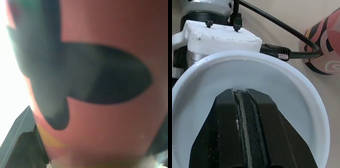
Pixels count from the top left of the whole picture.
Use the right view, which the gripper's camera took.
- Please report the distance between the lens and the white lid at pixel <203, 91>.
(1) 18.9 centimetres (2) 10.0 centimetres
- 2
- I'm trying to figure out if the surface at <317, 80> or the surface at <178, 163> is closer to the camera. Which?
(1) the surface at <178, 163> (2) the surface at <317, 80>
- 1
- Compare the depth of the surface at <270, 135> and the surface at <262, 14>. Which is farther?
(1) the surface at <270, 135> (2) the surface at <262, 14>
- 2
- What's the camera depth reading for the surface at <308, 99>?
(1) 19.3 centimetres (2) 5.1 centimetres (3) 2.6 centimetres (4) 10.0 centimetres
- 4
